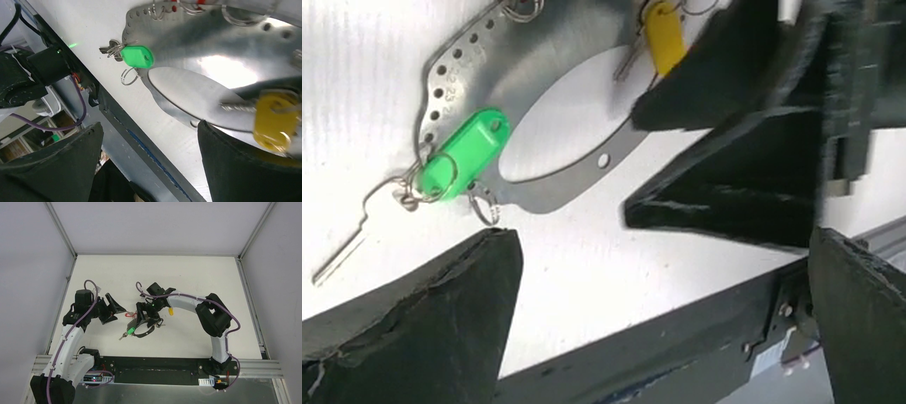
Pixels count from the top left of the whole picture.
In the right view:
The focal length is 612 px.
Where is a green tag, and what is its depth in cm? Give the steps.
Pixel: (459, 151)
Edges: (425, 200), (503, 113)
Apparent span = sqrt((503 - 425)**2 + (200 - 113)**2) = 117 px
True span ~ 5.1 cm
Depth = focal length * true span / apparent span = 612 * 5.1 / 117 = 26.7 cm
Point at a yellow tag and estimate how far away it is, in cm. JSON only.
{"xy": [665, 34], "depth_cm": 33.8}
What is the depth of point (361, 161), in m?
0.243
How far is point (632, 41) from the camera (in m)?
0.332
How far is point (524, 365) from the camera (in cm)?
35.4
